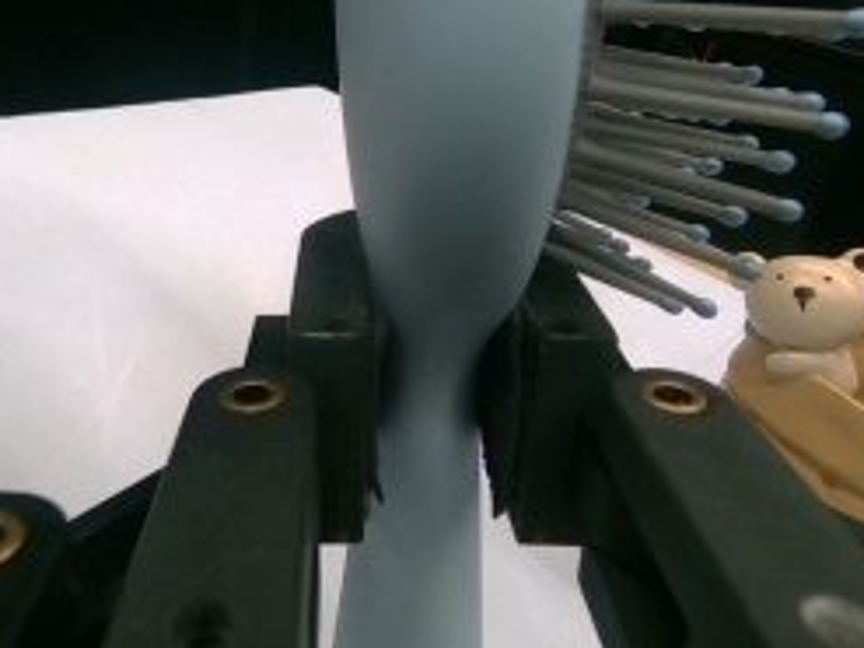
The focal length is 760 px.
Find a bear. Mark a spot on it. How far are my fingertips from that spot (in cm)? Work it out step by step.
Where the fingertips would meet: pixel (419, 303), depth ≈ 11.2 cm
Bear: pixel (809, 306), depth ≈ 18.4 cm
Forward = object depth - fingertip depth = 18.4 - 11.2 = 7.2 cm
Right of the fingertips ≈ 10.1 cm
Down from the fingertips ≈ 0.5 cm
Distance = sqrt(forward^2 + right^2 + down^2) = sqrt(7.2^2 + 10.1^2 + 0.5^2) = 12.4 cm
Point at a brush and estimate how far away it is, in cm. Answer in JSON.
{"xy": [536, 141], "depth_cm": 7.2}
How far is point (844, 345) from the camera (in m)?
0.188
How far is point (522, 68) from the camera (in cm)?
6.8
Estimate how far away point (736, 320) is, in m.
0.384
